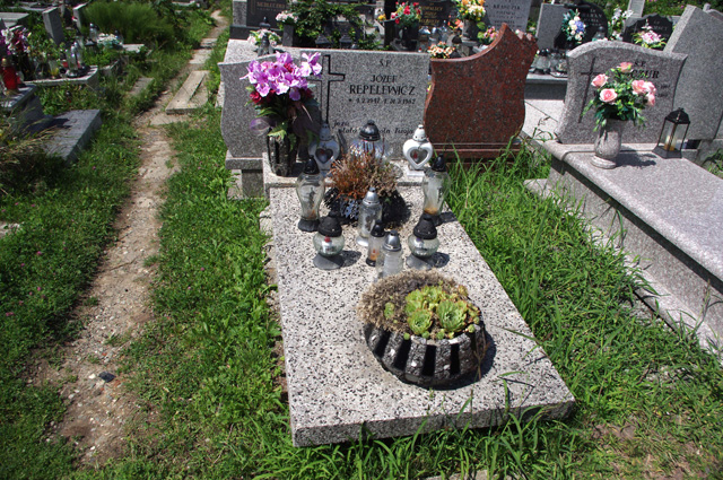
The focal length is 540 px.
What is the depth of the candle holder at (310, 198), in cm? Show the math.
Opposite edges: (310, 156), (310, 232)
Physical size ≈ 32.7 cm
Size in pixels = 232 - 156 = 76 px
Depth = focal length * physical size / size in pixels = 540 * 32.7 / 76 = 232.3 cm
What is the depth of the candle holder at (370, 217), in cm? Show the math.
Opposite edges: (372, 187), (366, 247)
Physical size ≈ 28.3 cm
Size in pixels = sqrt((372 - 366)^2 + (247 - 187)^2) = 60 px
Depth = focal length * physical size / size in pixels = 540 * 28.3 / 60 = 254.7 cm
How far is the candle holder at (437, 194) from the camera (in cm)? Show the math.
Opposite edges: (442, 155), (429, 215)
Physical size ≈ 28.0 cm
Size in pixels = sqrt((442 - 429)^2 + (215 - 155)^2) = 61 px
Depth = focal length * physical size / size in pixels = 540 * 28.0 / 61 = 247.9 cm
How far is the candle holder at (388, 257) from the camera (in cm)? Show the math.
Opposite edges: (390, 230), (393, 275)
Physical size ≈ 17.1 cm
Size in pixels = sqrt((393 - 390)^2 + (275 - 230)^2) = 45 px
Depth = focal length * physical size / size in pixels = 540 * 17.1 / 45 = 205.2 cm
